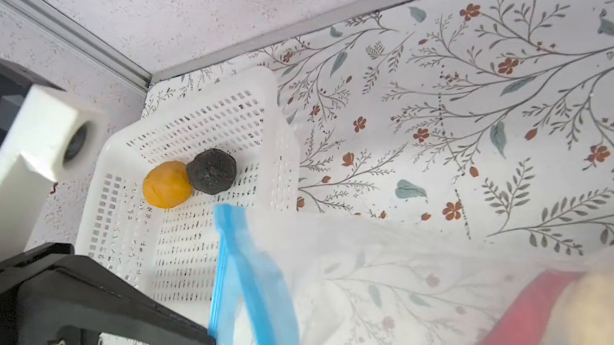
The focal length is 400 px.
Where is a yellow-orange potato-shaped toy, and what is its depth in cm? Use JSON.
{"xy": [168, 188], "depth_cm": 55.4}
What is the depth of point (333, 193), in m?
0.435
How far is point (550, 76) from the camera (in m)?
0.331
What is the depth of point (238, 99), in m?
0.451
